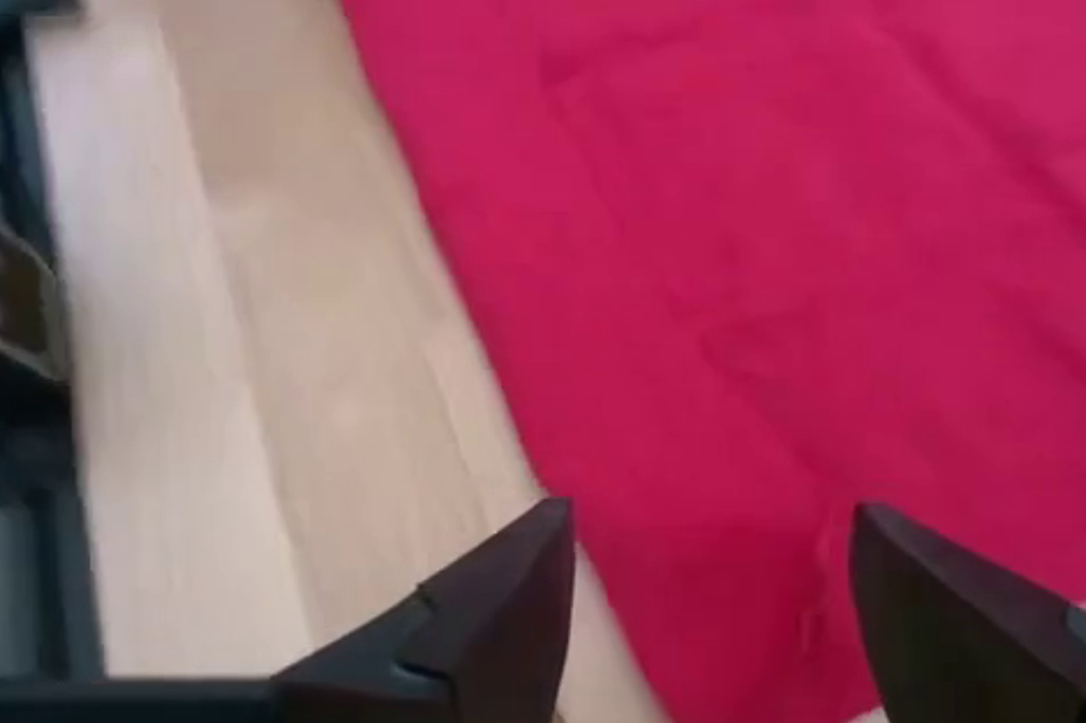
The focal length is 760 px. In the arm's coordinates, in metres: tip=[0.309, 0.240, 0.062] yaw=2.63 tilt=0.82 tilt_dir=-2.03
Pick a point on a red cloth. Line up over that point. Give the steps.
Red cloth: at (913, 243)
Spot straight below the gripper: (710, 618)
Gap right in the image ~ 0.065 m
Gap up in the image ~ 0.109 m
Image right, in the arm's axes = (cos(yaw), sin(yaw)) = (cos(2.63), sin(2.63)) = (-0.872, 0.490)
Image up, in the arm's axes = (-sin(yaw), cos(yaw)) = (-0.490, -0.872)
Move = gap right * image right + gap up * image up = 0.065 * (-0.872, 0.490) + 0.109 * (-0.490, -0.872) = (-0.110, -0.063) m
Goal = tip + move = (0.309, 0.240) + (-0.110, -0.063) = (0.199, 0.177) m
Length of the move = sqrt((-0.110)**2 + (-0.063)**2) = 0.127 m
Lined up to begin with (within 0.02 m)? 0.127 >= 0.02, so no
